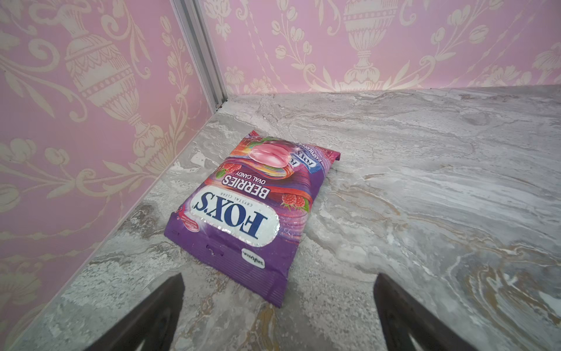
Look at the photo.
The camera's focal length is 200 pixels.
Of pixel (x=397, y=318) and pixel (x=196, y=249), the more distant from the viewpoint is pixel (x=196, y=249).
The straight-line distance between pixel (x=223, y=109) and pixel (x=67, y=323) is 33.7 cm.
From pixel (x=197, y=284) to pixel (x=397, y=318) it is 15.1 cm.
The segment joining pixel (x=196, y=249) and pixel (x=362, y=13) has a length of 41.1 cm.
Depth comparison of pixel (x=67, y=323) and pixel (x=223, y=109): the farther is pixel (x=223, y=109).
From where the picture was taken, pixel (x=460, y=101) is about 30.2 cm away.
